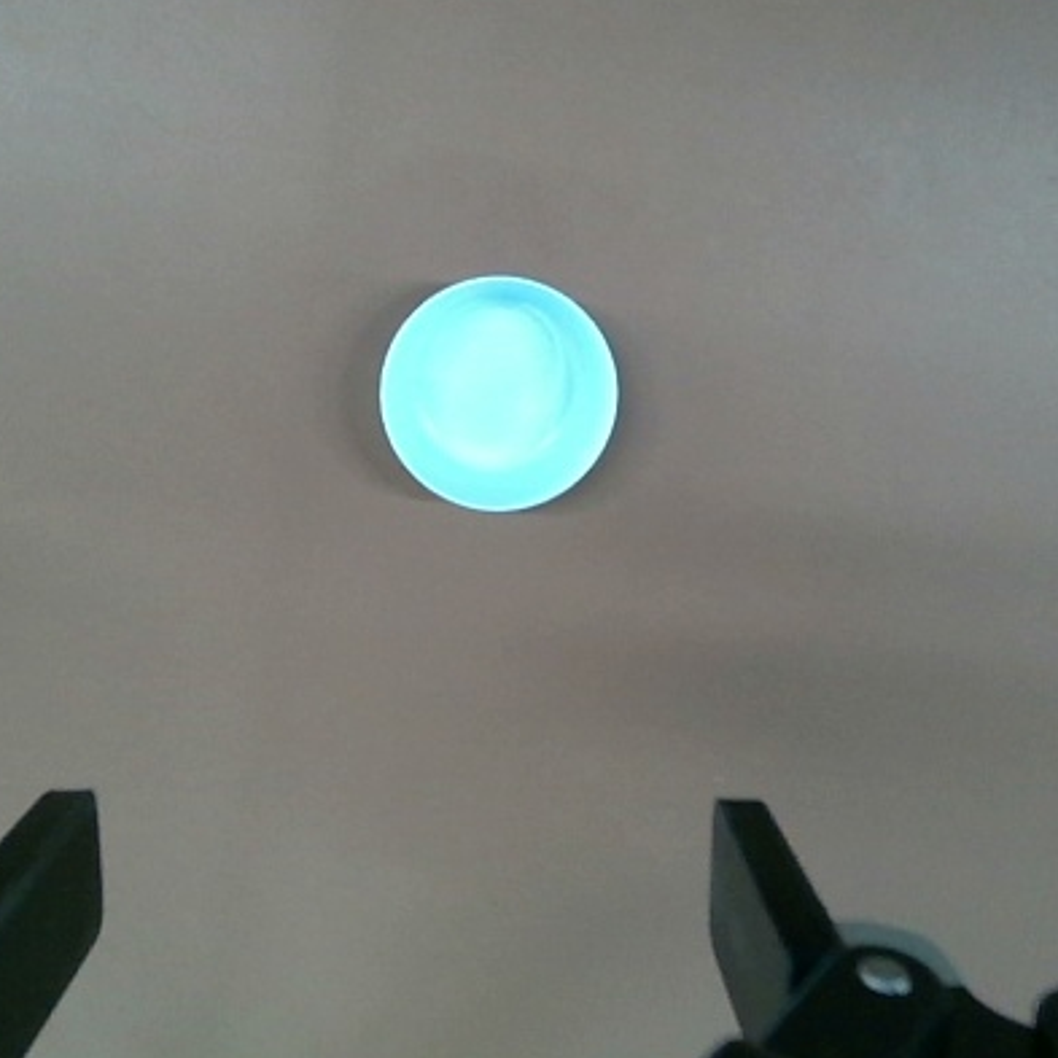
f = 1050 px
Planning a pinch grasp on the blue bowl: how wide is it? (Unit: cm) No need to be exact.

12 cm

